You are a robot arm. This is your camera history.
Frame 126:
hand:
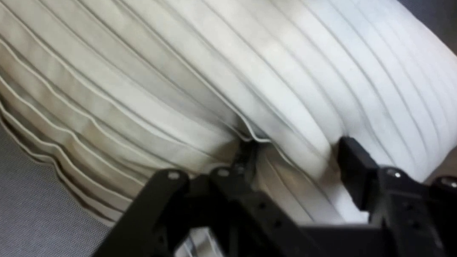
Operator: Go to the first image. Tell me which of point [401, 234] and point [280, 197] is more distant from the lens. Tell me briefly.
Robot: Probably point [280, 197].
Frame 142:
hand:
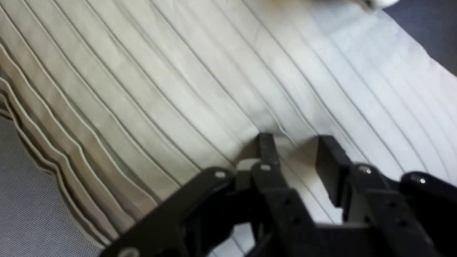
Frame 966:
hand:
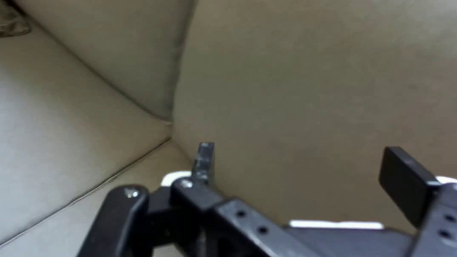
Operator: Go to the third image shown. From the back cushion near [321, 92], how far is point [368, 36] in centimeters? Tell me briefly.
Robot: About 7.3 centimetres, straight-line.
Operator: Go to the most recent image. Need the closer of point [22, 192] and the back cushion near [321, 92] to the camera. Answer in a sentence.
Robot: Pretty sure it's the back cushion near [321, 92].
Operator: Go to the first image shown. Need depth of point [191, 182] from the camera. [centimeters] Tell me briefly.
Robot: 11.9 centimetres, roughly.
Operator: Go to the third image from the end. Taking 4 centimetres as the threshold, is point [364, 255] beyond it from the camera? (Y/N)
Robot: Y
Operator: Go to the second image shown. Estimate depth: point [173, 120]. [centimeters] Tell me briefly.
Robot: Depth: 16.5 centimetres.
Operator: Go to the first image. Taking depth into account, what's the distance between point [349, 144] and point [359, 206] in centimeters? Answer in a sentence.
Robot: They're about 3.1 centimetres apart.
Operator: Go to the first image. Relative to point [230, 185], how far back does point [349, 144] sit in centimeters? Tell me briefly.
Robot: About 3.7 centimetres.
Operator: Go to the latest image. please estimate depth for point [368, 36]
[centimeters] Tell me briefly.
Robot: Close to 30.2 centimetres.
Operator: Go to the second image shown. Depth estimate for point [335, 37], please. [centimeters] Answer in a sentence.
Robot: I'd estimate 17.3 centimetres.
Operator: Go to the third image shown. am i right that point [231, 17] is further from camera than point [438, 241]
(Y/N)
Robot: Y
